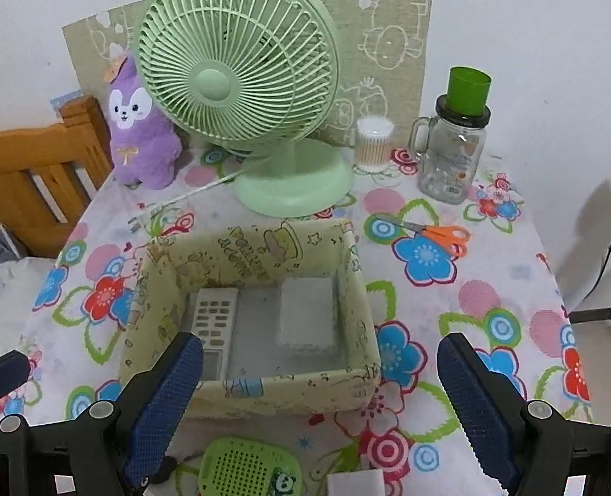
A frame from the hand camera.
Quick one: point <433, 124> or point <288, 16>, which is farther out from the camera? Reply in plain English.
=> When point <288, 16> and point <433, 124> are compared by camera distance, the farther is point <433, 124>.
So how far away from us is point <212, 93> in this picture? Reply in plain English.
=> Point <212, 93> sits 11.6 inches from the camera.
How far away does point <87, 149> sit from the point where this was shot? Reply in plain English.
=> In camera coordinates, point <87, 149> has a depth of 21.9 inches.
From point <288, 16>, how far is point <433, 124>? Reply in plain English.
=> The Euclidean distance from point <288, 16> to point <433, 124> measures 9.8 inches.
Find the depth of point <93, 185>. Reply in plain English.
=> From the lens, point <93, 185> is about 24.7 inches away.
How far from point <87, 149> is point <488, 296>? Reply in plain English.
=> The 3D distance between point <488, 296> and point <87, 149> comes to 27.5 inches.
Tell me: point <279, 432> or point <488, 296>, which is nearer the camera? Reply in plain English.
=> From the camera's viewpoint, the closer of point <279, 432> and point <488, 296> is point <279, 432>.
